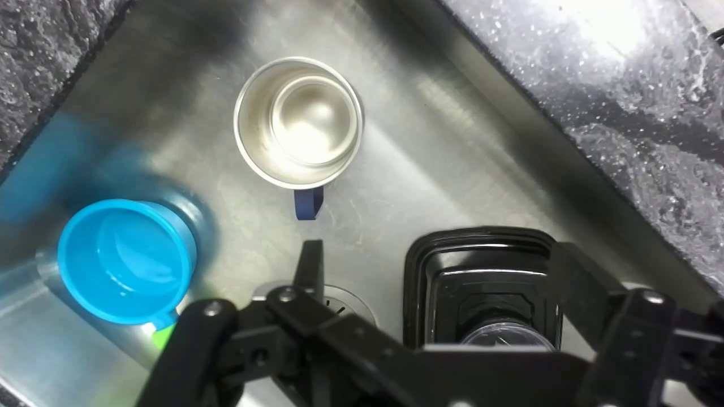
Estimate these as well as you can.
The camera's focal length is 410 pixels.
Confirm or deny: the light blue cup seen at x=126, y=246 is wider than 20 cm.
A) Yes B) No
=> B) No
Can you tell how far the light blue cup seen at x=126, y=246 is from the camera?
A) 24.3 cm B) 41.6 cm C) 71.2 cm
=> B) 41.6 cm
